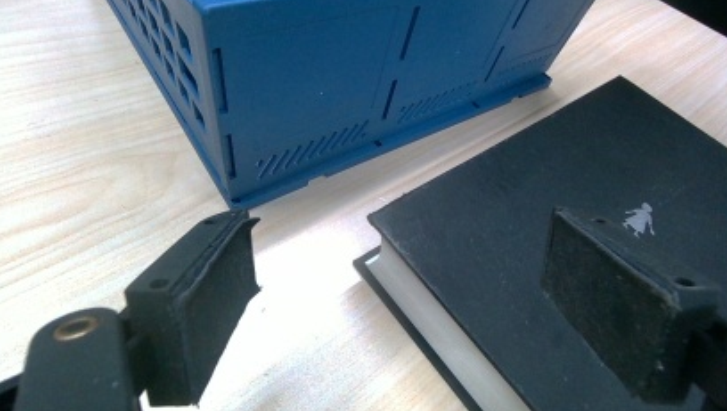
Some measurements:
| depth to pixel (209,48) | 11.2 centimetres |
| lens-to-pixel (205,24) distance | 10.5 centimetres |
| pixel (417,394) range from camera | 14.7 centimetres |
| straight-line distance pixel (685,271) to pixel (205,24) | 12.2 centimetres |
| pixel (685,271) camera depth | 6.5 centimetres |
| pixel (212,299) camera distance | 7.5 centimetres |
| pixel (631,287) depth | 6.7 centimetres |
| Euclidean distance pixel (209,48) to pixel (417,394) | 13.9 centimetres |
